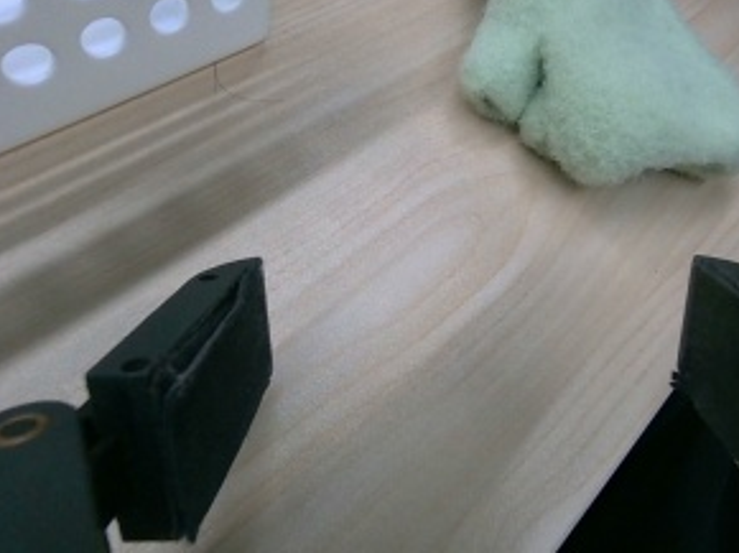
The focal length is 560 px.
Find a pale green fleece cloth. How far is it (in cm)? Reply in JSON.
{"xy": [592, 70], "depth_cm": 14.3}
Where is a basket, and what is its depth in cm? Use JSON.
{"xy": [49, 26], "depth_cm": 10.4}
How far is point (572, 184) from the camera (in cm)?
15.7
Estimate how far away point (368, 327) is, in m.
0.121
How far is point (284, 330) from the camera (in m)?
0.116
